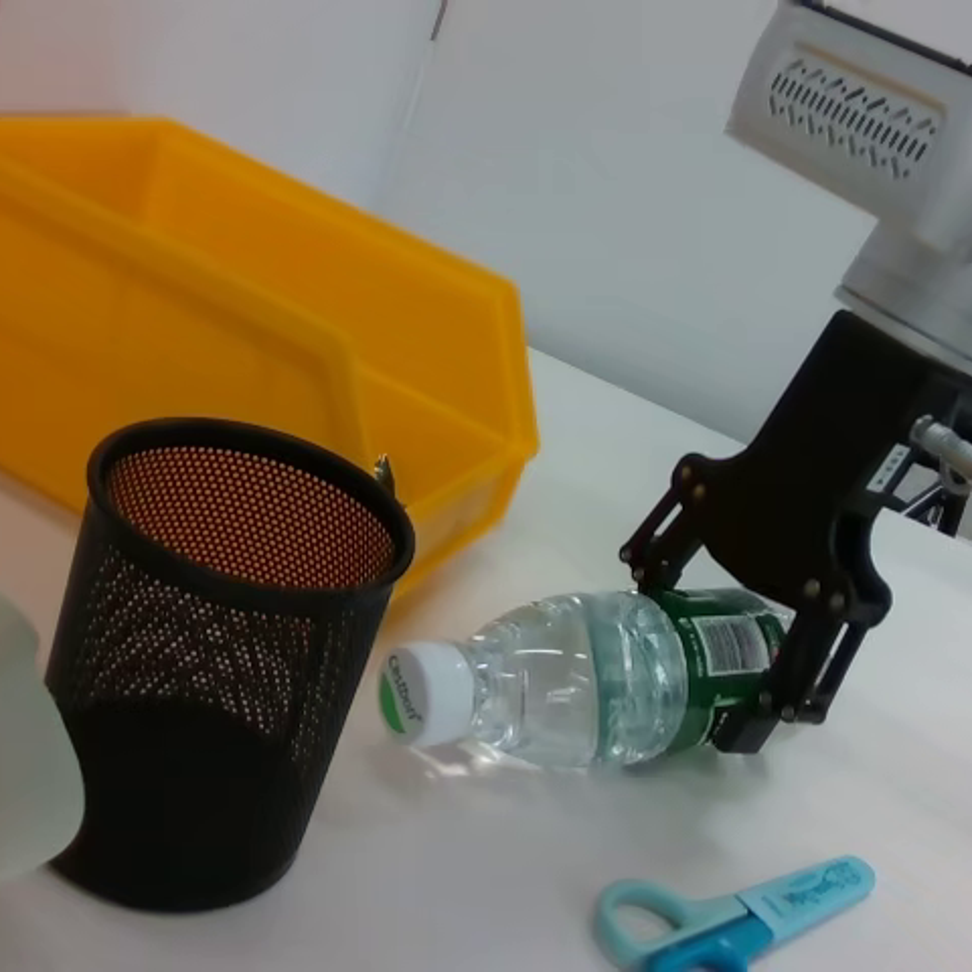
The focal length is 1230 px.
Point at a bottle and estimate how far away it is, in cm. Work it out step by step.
Position in the image: (580, 679)
Edges: (581, 594), (588, 763)
Span in pixels = √((588 - 581)² + (763 - 594)²) = 169 px
True span ≈ 5.8 cm
Depth = focal length · true span / span in pixels = 1230 · 5.8 / 169 = 42.2 cm
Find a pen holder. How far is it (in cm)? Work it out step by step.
Position in the image: (241, 557)
Edges: (170, 910), (266, 432)
Span in pixels = √((266 - 170)² + (910 - 432)²) = 488 px
True span ≈ 12.8 cm
Depth = focal length · true span / span in pixels = 1230 · 12.8 / 488 = 32.3 cm
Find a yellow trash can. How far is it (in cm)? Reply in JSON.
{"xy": [130, 272], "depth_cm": 41.4}
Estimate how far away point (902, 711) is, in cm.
55.5
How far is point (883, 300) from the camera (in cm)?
37.3
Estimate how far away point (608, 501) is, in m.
0.651
